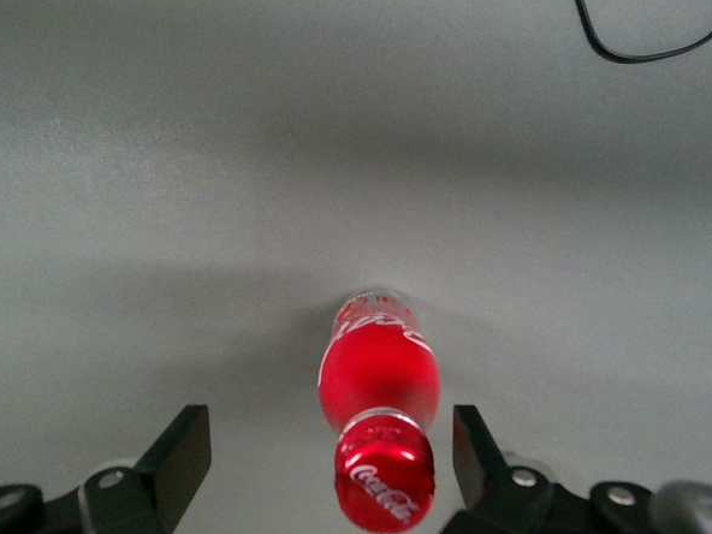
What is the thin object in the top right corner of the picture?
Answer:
A black cable
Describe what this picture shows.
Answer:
A red Coca-Cola bottle lies or stands on a plain grey surface between the two black fingers of a gripper, with a black cable in the upper corner.
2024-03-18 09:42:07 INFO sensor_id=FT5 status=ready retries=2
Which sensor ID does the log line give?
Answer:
The sensor ID in the log line is FT5.
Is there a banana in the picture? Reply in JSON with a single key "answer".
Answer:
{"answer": "no"}
Which is further into the scene, the coke bottle near (378, 433) or the spot at (138, 25)? Answer in a sentence.
Answer:
The spot at (138, 25) is deeper.
